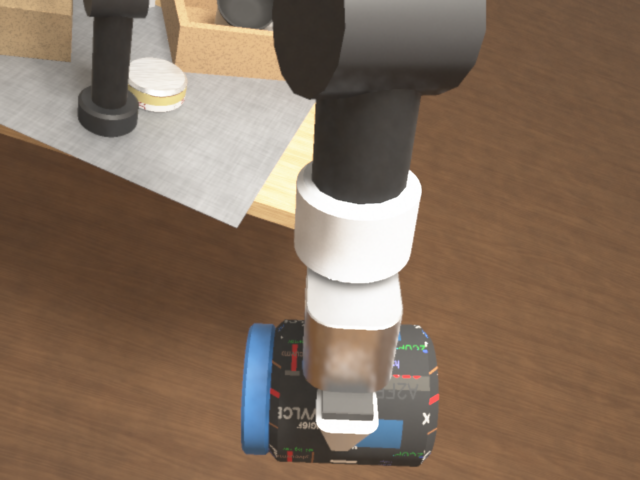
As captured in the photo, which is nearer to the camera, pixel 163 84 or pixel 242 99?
pixel 163 84

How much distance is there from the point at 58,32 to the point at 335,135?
73.7 cm

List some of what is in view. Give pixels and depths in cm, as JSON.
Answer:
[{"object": "jar", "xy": [293, 402], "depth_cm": 33.7}]

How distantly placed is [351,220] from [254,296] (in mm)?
1291

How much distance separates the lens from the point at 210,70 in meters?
0.963

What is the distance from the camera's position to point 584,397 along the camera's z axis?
5.301 ft

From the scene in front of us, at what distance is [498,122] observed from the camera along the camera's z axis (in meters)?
2.411

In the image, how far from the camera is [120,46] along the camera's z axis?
29.12 inches

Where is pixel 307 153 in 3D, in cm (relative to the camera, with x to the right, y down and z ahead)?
(-1.8, -12.2, 90.6)

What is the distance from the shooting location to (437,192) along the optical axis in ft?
6.615

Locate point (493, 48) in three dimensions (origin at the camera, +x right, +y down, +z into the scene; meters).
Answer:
(0.763, -0.842, 2.829)

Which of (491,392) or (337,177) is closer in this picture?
(337,177)

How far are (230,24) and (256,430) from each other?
75.3 cm

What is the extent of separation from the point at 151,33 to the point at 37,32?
0.625 ft

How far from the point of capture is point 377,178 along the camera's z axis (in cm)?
26.4

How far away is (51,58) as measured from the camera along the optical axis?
2.899 ft

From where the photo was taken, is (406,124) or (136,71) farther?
(136,71)

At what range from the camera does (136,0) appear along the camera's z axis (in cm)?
69.9
